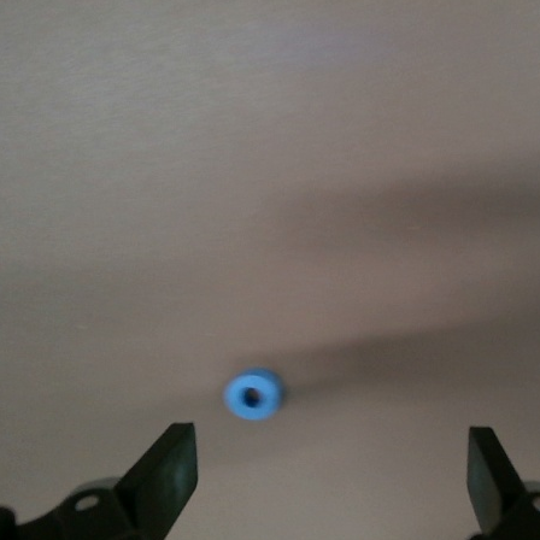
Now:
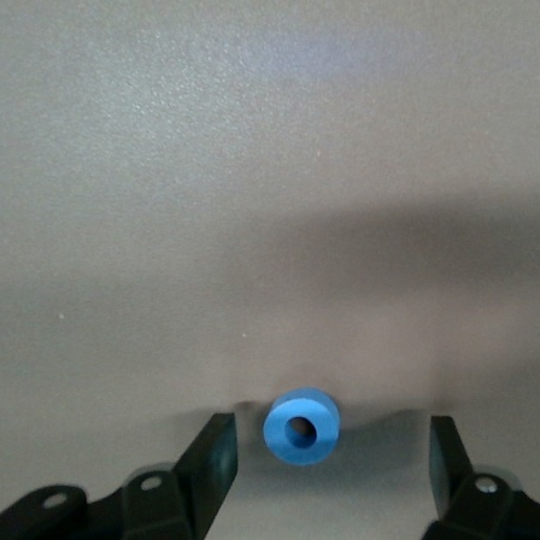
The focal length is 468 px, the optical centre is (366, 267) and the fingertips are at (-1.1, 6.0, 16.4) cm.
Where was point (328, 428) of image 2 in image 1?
[274, 394]
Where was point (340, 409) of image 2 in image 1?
[282, 381]
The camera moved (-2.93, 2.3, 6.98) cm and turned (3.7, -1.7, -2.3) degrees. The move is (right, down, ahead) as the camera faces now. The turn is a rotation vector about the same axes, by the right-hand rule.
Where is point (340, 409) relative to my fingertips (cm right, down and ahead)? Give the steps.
In image 1: (282, 381)
Lens distortion: small
Without the rotation = (282, 381) rotated by (-3.7, 1.7, 2.3) degrees = (290, 410)
Parallax in x = 290 − 340 = -50 px
Pixels from centre = 290 − 366 = -76 px
Depth = (focal length × move right − pixels from centre × move ahead) ÷ parallax = (468 × (-2.93) − (-76) × 6.98) ÷ (-50) = (-1371.24 − (-530.48)) ÷ (-50) = -840.76 ÷ (-50) = 16.8 cm
Right of the camera = (x − centre x) × depth ÷ focal length = (340 − 366) × 16.8 ÷ 468 = -0.9 cm
Down from the camera = (y − centre y) × depth ÷ focal length = (409 − 267) × 16.8 ÷ 468 = 5.1 cm
From the fingertips = (right, down, depth) − fingertips = (-0.9, 5.1, 16.8) − (-1.1, 6.0, 16.4) = (0.2, -0.9, 0.4) cm
Between the fingers? maybe
